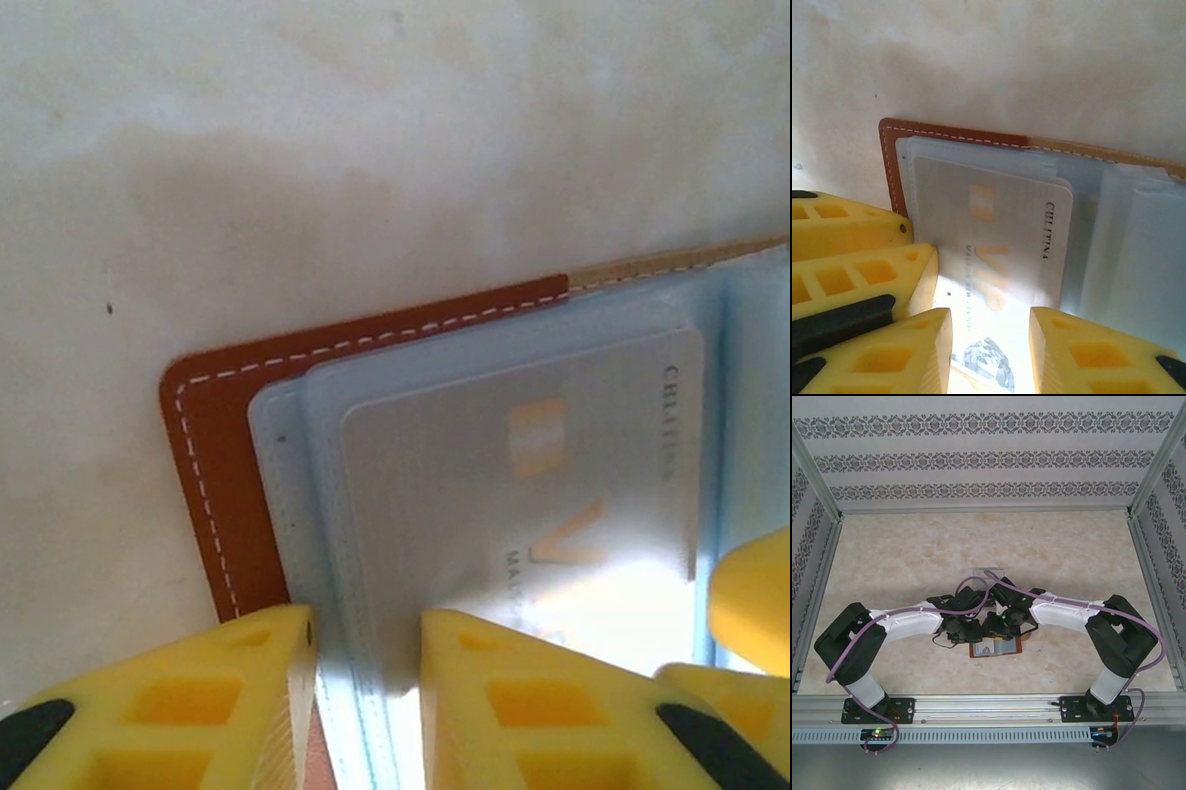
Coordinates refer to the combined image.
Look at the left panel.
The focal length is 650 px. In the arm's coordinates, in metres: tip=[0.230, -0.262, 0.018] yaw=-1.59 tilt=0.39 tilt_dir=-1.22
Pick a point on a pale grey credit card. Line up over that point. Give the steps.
Pale grey credit card: at (533, 469)
Spot straight below the gripper: (363, 635)
Offset right in the picture ≈ 0.026 m
Offset up in the picture ≈ 0.023 m
Picture right, in the arm's axes = (cos(yaw), sin(yaw)) = (cos(-1.59), sin(-1.59)) = (-0.019, -1.000)
Picture up, in the arm's axes = (-sin(yaw), cos(yaw)) = (1.000, -0.019)
Move = offset right × picture right + offset up × picture up = 0.026 × (-0.019, -1.000) + 0.023 × (1.000, -0.019) = (0.023, -0.026) m
Target = tip + move = (0.230, -0.262) + (0.023, -0.026) = (0.253, -0.288) m
Length of the move = √(0.023² + (-0.026)²) = 0.035 m
Already lined up (within 0.02 m)? 0.035 ≥ 0.02, so no
